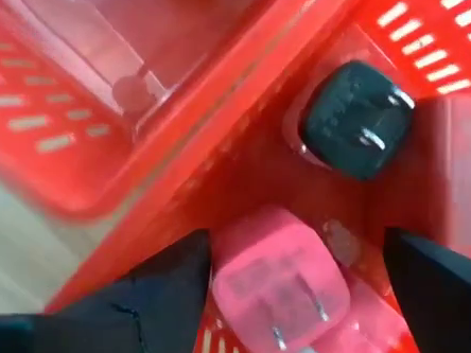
### Would a robot be mistaken if it reported that the pink plug located at (281, 282) appears right of the black plug located at (356, 117) in the camera image? Format: JSON
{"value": "yes"}

### In which direction, rightward or leftward from the camera, would a sideways sweep of the pink plug located at (281, 282) bring it into contact with the black plug located at (356, 117)? Format: JSON
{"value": "rightward"}

